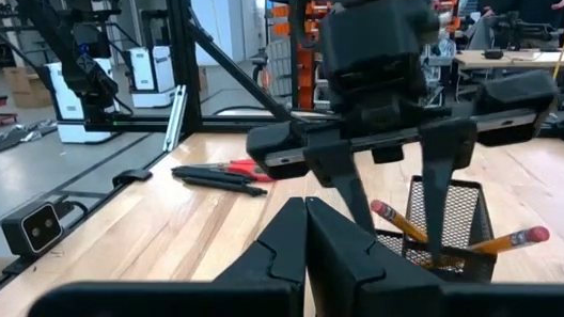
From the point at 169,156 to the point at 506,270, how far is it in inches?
20.56

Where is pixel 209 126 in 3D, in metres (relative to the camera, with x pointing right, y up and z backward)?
(-0.158, 0.070, -0.741)

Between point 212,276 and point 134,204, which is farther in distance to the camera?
point 134,204

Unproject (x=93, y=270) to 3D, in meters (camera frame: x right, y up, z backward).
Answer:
(-0.193, -0.115, -0.344)

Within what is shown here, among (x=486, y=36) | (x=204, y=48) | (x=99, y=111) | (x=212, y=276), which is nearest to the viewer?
(x=212, y=276)

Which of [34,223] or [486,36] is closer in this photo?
[34,223]

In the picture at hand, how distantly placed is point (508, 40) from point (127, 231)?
2.895 meters

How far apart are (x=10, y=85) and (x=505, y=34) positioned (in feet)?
16.008

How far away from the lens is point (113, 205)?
1.530ft

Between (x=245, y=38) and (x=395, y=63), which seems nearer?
(x=395, y=63)

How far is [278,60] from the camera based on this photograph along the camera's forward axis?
2.468m

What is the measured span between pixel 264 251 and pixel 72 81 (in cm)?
81.1

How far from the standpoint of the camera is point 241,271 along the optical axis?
61 millimetres

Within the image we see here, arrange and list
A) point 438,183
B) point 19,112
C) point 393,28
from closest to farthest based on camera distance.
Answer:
point 393,28
point 438,183
point 19,112

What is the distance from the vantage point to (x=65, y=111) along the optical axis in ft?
10.153

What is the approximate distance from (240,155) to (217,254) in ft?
0.899

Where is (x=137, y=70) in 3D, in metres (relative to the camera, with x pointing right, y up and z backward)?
(-1.551, 0.935, -3.589)

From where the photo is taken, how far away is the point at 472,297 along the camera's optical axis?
3.4 cm

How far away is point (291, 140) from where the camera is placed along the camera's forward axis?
23.7cm

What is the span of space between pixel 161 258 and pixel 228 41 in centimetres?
429.5

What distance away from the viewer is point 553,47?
2.347 metres

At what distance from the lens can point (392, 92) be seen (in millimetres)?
215

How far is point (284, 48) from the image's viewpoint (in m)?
2.428
